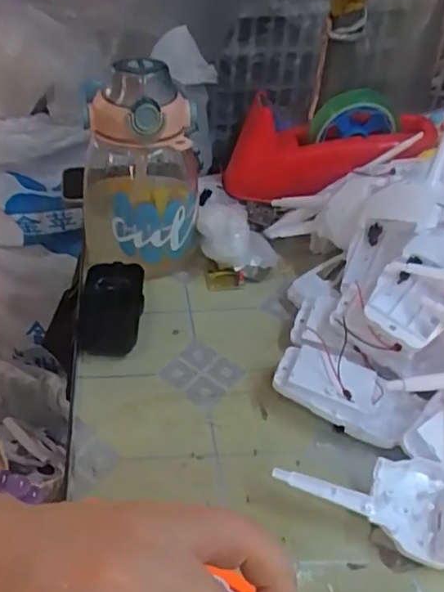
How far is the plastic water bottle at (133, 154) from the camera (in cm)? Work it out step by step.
Edge pixels: (155, 59), (147, 277)
True size ≈ 20.5 cm
Apparent size = √((155 − 147)² + (277 − 59)²) = 218 px
Focal length ≈ 560 px
Depth = focal length × true size / apparent size = 560 × 20.5 / 218 = 52.7 cm
